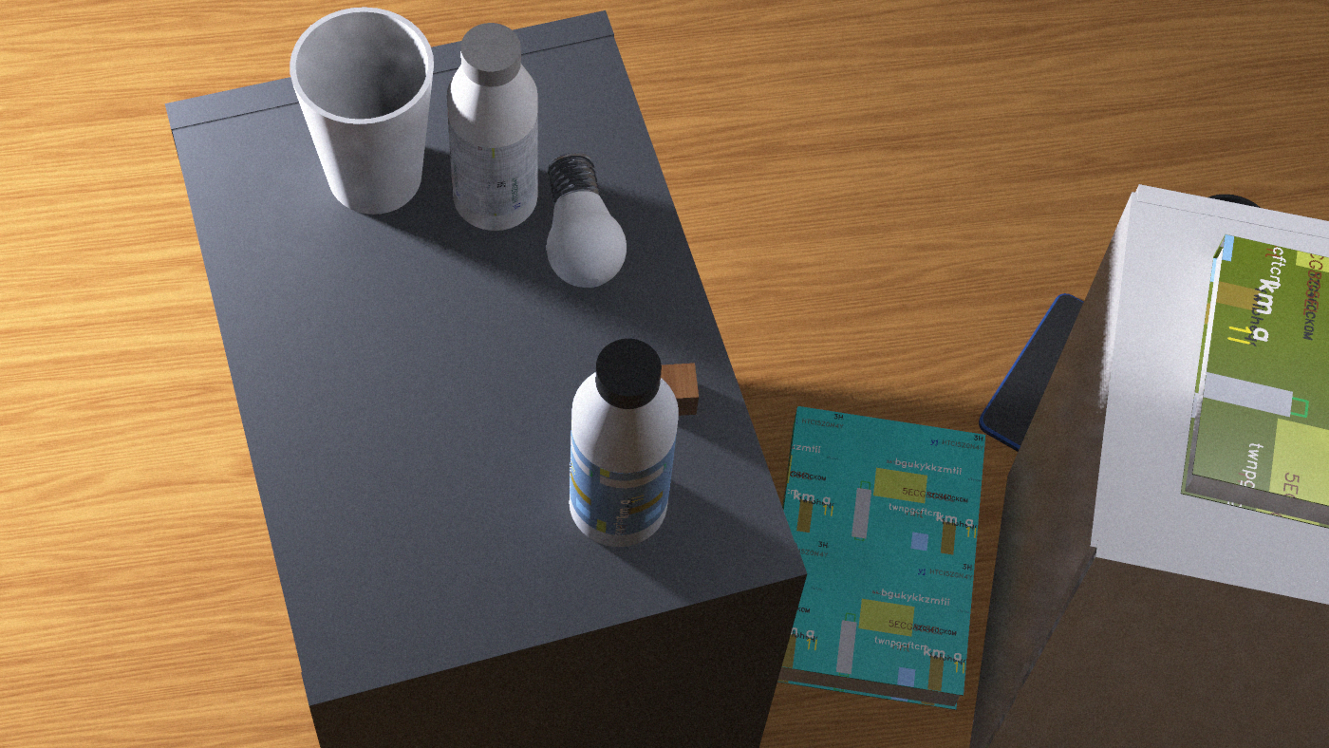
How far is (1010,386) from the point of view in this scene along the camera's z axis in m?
1.67

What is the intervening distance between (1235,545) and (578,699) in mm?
367

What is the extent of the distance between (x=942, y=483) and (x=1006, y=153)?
0.32 meters

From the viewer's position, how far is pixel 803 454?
5.289ft

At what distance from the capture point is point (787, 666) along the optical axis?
1.53 metres

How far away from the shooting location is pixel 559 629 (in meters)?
1.10

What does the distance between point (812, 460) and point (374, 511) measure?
1.810 feet

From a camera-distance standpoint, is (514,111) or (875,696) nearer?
(514,111)

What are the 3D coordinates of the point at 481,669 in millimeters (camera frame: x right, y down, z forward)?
(-91, 148, 1098)

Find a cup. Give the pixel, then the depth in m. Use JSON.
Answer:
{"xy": [365, 84], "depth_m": 1.188}

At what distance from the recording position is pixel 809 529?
1.58m

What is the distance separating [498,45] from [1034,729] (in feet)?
1.99

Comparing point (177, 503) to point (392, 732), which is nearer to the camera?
point (392, 732)

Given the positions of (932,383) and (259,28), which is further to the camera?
(259,28)

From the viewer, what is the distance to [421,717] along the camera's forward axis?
1131 mm

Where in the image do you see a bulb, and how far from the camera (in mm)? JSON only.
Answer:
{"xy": [582, 225], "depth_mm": 1158}

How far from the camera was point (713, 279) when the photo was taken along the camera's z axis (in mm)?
1714

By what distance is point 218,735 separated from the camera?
1521 millimetres

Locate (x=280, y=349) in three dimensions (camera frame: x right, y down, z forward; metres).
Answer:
(-0.203, -0.013, 1.163)
